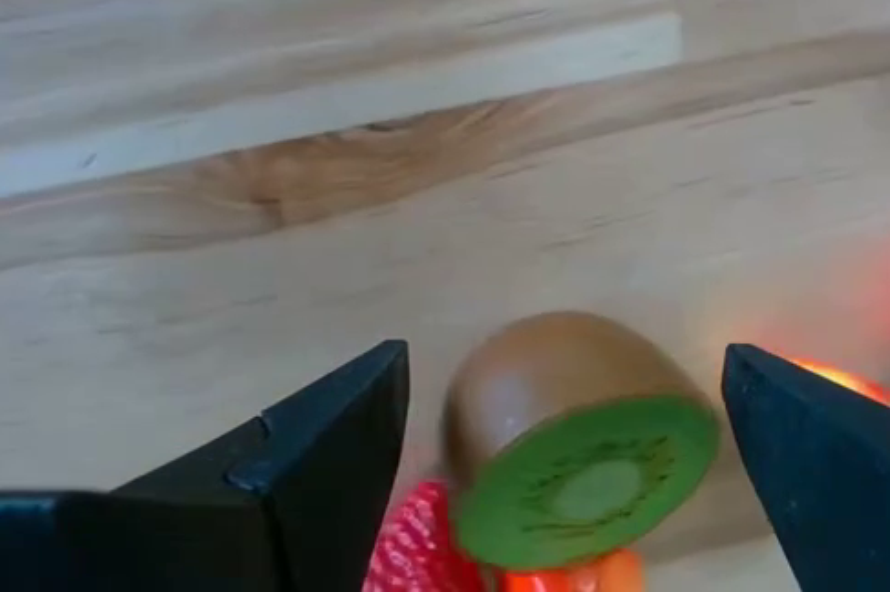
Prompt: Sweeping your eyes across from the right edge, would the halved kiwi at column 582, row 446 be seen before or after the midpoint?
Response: before

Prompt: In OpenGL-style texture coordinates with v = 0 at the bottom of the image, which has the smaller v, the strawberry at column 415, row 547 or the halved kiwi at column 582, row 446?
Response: the strawberry

